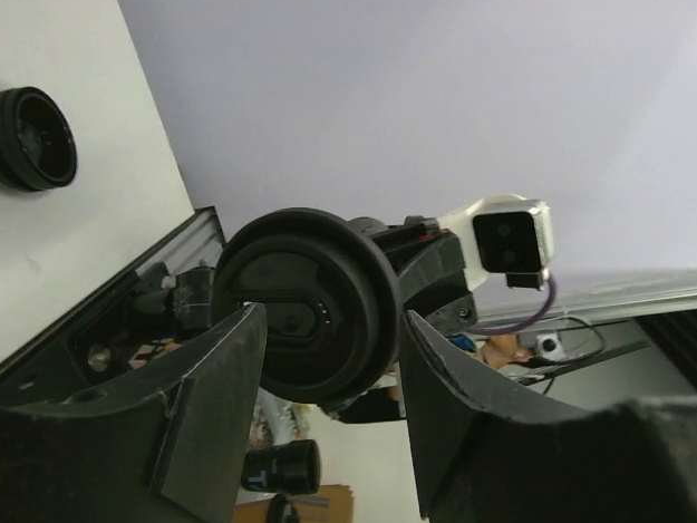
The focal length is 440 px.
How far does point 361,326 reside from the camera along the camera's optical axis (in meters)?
0.17

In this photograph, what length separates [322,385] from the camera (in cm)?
17.9

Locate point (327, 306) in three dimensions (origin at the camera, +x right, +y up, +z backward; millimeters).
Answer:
(-8, -17, -170)

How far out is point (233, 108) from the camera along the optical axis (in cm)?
72.2

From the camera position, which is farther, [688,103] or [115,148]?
[688,103]

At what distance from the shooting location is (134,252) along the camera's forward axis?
56.8 centimetres

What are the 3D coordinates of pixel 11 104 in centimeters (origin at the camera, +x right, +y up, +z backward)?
(-28.4, 13.2, -36.5)

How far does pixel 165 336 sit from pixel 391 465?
2358 mm

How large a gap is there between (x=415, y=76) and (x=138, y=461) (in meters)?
0.71

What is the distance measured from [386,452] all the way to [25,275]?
99.28 inches

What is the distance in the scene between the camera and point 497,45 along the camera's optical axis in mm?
656

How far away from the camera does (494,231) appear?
277mm

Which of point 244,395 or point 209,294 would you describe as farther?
point 209,294

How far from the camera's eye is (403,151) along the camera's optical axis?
73.4cm

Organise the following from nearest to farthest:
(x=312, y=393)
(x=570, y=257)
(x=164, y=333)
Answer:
(x=312, y=393) → (x=164, y=333) → (x=570, y=257)

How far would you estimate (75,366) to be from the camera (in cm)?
44.2

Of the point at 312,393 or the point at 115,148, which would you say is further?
the point at 115,148

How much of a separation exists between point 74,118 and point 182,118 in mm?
252

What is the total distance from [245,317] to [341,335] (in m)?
0.05

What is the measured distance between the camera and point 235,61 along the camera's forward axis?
690mm

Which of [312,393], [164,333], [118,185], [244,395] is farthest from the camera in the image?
[118,185]

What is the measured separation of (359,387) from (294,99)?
622 millimetres

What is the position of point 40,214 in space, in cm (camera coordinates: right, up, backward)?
(-30.8, 4.7, -43.2)
